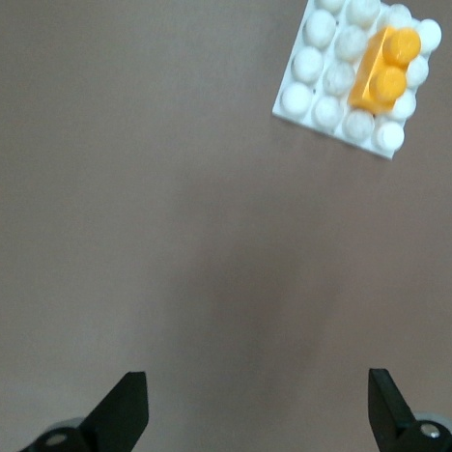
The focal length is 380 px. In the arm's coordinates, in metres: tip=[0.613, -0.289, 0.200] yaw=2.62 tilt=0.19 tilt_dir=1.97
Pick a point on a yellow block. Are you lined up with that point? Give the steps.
Yellow block: at (392, 48)
Going straight down, the gripper lands at: (240, 256)
Error right in the image ≈ 0.128 m
Error up in the image ≈ 0.179 m
Image right, in the arm's axes = (cos(yaw), sin(yaw)) = (cos(2.62), sin(2.62)) = (-0.867, 0.498)
Image up, in the arm's axes = (-sin(yaw), cos(yaw)) = (-0.498, -0.867)
Move = error right × image right + error up × image up = 0.128 × (-0.867, 0.498) + 0.179 × (-0.498, -0.867) = (-0.200, -0.091) m
Goal = tip + move = (0.613, -0.289) + (-0.200, -0.091) = (0.413, -0.380) m
Length of the move = √((-0.200)² + (-0.091)²) = 0.220 m
Lined up (within 0.02 m)? 0.220 ≥ 0.02, so no
